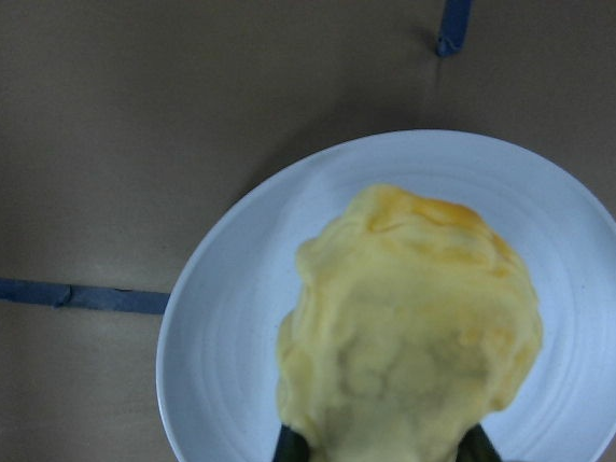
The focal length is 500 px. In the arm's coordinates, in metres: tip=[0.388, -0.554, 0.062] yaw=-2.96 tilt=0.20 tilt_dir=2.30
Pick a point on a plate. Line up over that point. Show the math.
Plate: at (237, 288)
Where the gripper would land: (378, 438)
Error right in the picture: about -0.046 m
Error up in the picture: about 0.035 m
Picture right, in the arm's axes = (cos(yaw), sin(yaw)) = (cos(-2.96), sin(-2.96)) = (-0.984, -0.181)
Picture up, in the arm's axes = (-sin(yaw), cos(yaw)) = (0.181, -0.984)
Move = error right * picture right + error up * picture up = -0.046 * (-0.984, -0.181) + 0.035 * (0.181, -0.984) = (0.052, -0.026) m
Target = tip + move = (0.388, -0.554) + (0.052, -0.026) = (0.440, -0.580) m
Length of the move = sqrt(0.052^2 + (-0.026)^2) = 0.058 m
Already lined up (within 0.02 m)? 0.058 >= 0.02, so no
